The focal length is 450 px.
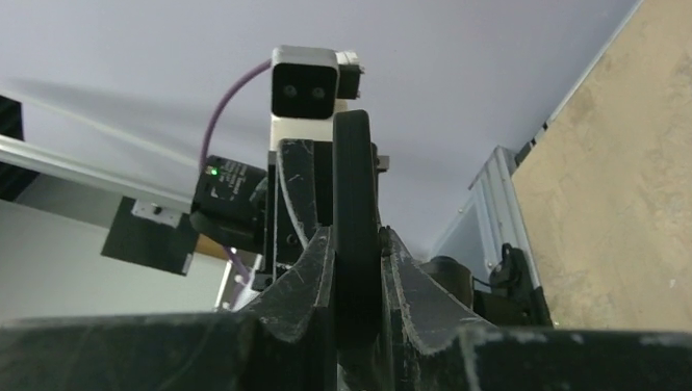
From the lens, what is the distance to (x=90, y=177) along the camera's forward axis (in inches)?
31.84

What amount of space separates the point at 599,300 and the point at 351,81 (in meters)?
0.324

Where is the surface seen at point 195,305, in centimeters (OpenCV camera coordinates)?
(-92.2, 67.1, 282.1)

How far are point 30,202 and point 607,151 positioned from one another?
11.733ft

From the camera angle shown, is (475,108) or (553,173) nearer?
(553,173)

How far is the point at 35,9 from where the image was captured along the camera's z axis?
2.350ft

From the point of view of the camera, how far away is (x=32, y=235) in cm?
287.6

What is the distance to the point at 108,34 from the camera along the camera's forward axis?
719 mm

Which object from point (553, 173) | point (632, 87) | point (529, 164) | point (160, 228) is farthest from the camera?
point (160, 228)

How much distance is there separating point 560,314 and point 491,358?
1.650 ft

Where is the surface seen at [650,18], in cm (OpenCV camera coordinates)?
(32.4, -18.8, 45.6)

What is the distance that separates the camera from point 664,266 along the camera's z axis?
14.26 inches

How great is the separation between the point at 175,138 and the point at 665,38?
2.536ft

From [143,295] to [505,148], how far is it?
8.626ft

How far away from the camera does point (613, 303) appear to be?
0.405 meters

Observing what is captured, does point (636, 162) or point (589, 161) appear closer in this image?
point (636, 162)

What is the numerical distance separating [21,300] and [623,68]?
10.116ft

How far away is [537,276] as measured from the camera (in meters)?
0.528

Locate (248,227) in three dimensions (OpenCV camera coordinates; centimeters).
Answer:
(-7.6, 2.4, 35.5)

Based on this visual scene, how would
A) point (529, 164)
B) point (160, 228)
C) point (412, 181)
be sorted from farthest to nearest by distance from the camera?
point (160, 228)
point (412, 181)
point (529, 164)

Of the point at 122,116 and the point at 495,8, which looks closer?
the point at 495,8

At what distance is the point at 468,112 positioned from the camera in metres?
0.680

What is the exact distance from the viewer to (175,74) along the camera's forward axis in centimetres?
74.8
